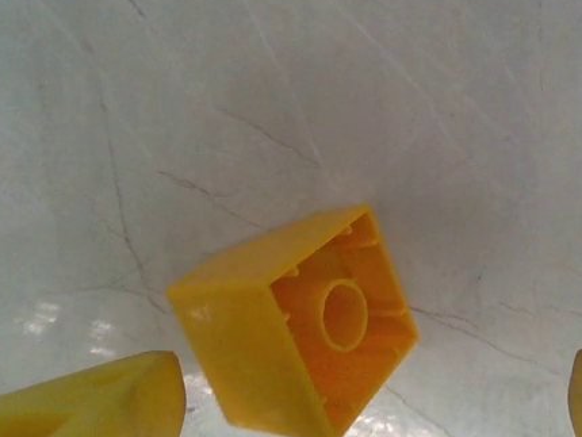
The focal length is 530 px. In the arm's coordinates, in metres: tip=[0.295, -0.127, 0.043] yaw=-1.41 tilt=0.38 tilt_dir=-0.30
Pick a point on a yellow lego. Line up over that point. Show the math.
Yellow lego: pixel (295, 319)
Where the gripper would land: (368, 360)
Error right in the image ≈ -0.014 m
Error up in the image ≈ 0.010 m
Image right, in the arm's axes = (cos(yaw), sin(yaw)) = (cos(-1.41), sin(-1.41)) = (0.160, -0.987)
Image up, in the arm's axes = (-sin(yaw), cos(yaw)) = (0.987, 0.160)
Move = error right * image right + error up * image up = -0.014 * (0.160, -0.987) + 0.010 * (0.987, 0.160) = (0.008, 0.015) m
New position = tip + move = (0.295, -0.127) + (0.008, 0.015) = (0.303, -0.112) m
Distance to move = sqrt(0.008^2 + 0.015^2) = 0.017 m
Lined up before the move (within 0.02 m)? 0.017 < 0.02, so yes
